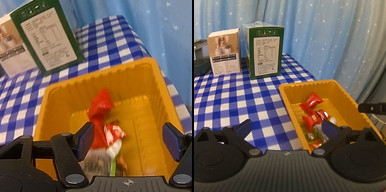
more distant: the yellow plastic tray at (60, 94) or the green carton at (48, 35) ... the green carton
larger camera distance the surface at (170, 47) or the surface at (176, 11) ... the surface at (170, 47)
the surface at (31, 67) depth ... 56.6 cm
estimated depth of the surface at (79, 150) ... 9.6 cm
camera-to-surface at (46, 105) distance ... 31.8 cm
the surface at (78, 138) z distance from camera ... 10.0 cm
